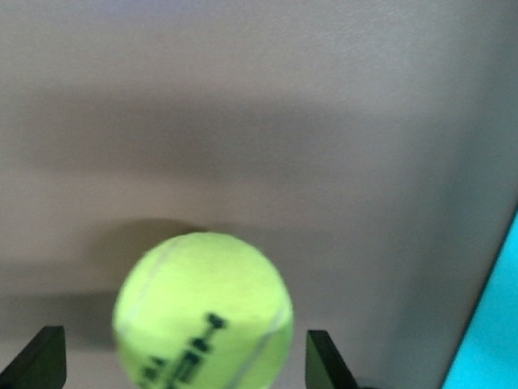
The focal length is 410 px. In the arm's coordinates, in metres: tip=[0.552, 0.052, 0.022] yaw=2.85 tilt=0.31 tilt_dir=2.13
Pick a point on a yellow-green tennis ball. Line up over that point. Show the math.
Yellow-green tennis ball: pixel (203, 322)
Going straight down, the gripper lands at: (188, 338)
Gap right in the image ~ 0.002 m
Gap up in the image ~ 0.022 m
Image right, in the arm's axes = (cos(yaw), sin(yaw)) = (cos(2.85), sin(2.85)) = (-0.958, 0.287)
Image up, in the arm's axes = (-sin(yaw), cos(yaw)) = (-0.287, -0.958)
Move = gap right * image right + gap up * image up = 0.002 * (-0.958, 0.287) + 0.022 * (-0.287, -0.958) = (-0.008, -0.021) m
Target = tip + move = (0.552, 0.052) + (-0.008, -0.021) = (0.544, 0.031) m
Distance to move = sqrt((-0.008)**2 + (-0.021)**2) = 0.022 m
Lined up already (within 0.02 m)? 0.022 >= 0.02, so no
